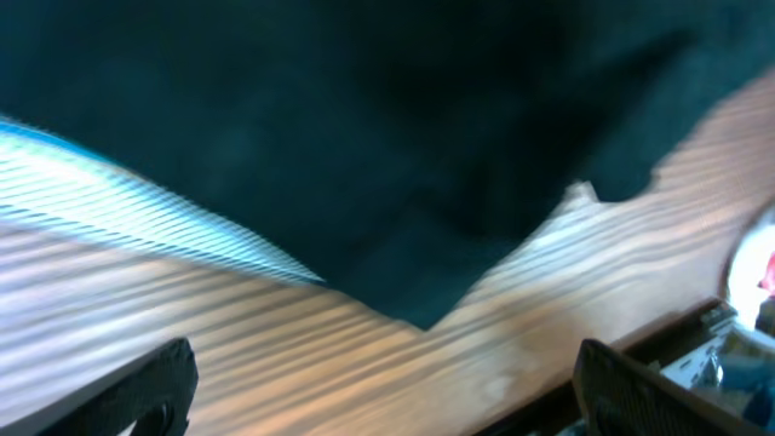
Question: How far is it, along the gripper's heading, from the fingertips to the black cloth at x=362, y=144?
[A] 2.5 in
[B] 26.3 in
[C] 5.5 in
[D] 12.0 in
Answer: A

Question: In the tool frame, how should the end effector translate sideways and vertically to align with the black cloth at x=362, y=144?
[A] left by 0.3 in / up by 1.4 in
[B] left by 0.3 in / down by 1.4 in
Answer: A

